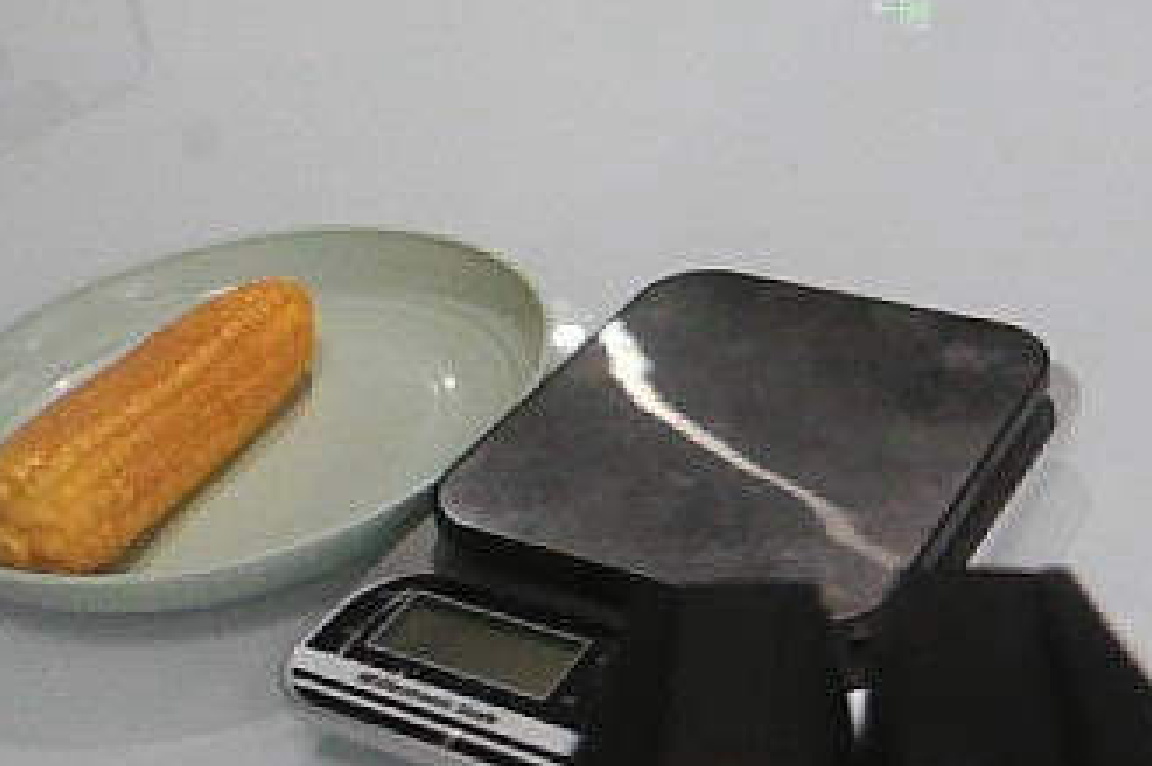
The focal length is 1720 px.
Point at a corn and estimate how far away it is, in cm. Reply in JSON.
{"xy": [92, 477], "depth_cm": 48.0}
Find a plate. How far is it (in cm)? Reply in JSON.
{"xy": [425, 327], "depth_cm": 59.7}
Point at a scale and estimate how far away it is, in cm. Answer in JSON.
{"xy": [751, 431], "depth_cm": 47.5}
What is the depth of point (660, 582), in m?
0.423
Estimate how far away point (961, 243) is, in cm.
64.7
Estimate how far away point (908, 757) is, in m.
0.093
